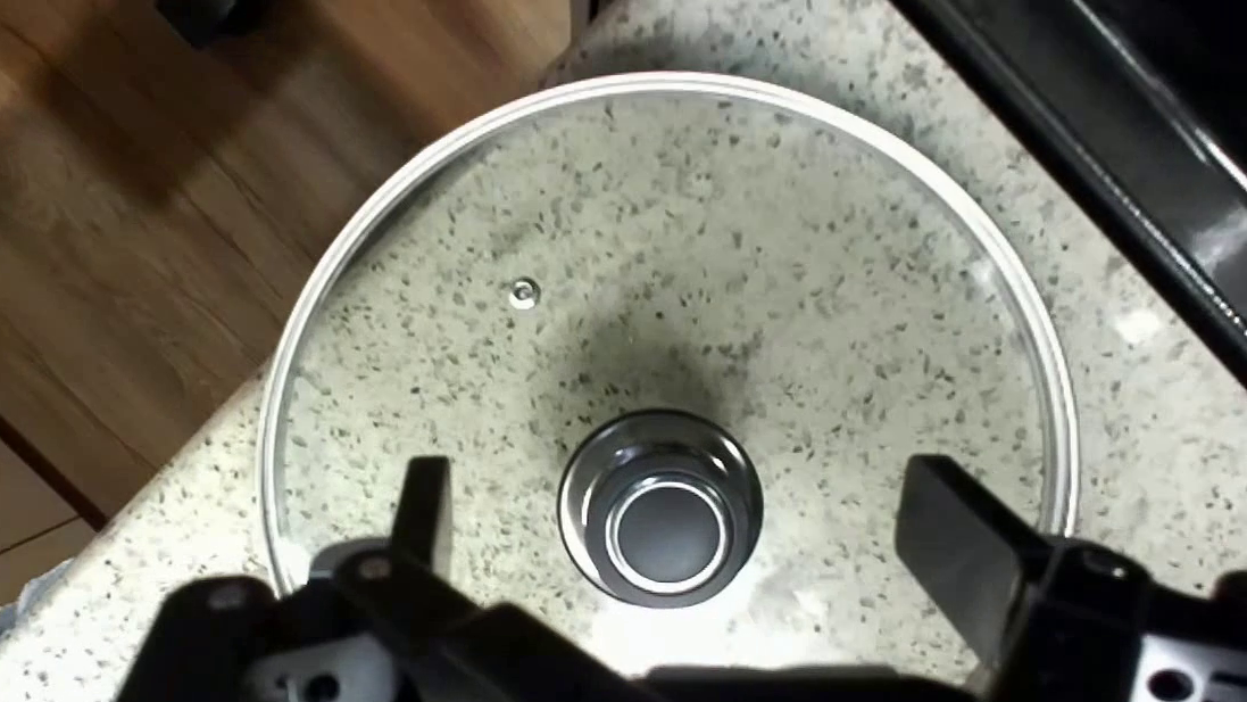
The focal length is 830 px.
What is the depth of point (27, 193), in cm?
113.8
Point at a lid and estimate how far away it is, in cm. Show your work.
Location: (668, 303)
Edges: (274, 367), (1066, 378)
Size in pixels = √((1066 − 274)² + (378 − 367)²) = 792 px
Actual size ≈ 25.7 cm
Depth = focal length × actual size ÷ size in pixels = 830 × 25.7 ÷ 792 = 26.9 cm
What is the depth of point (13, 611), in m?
0.48
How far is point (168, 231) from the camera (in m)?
1.13
